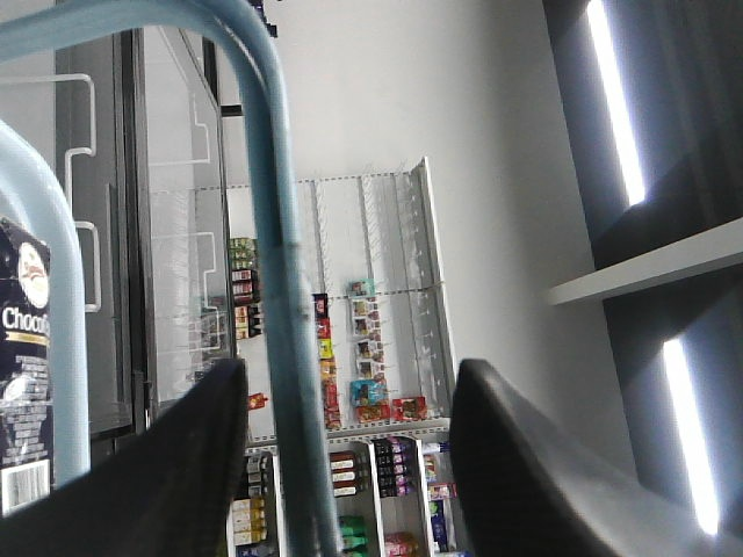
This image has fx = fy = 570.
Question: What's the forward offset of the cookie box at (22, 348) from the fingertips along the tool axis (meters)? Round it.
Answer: 0.06 meters

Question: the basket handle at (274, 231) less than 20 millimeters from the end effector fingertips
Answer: No

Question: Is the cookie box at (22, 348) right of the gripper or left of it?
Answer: Left

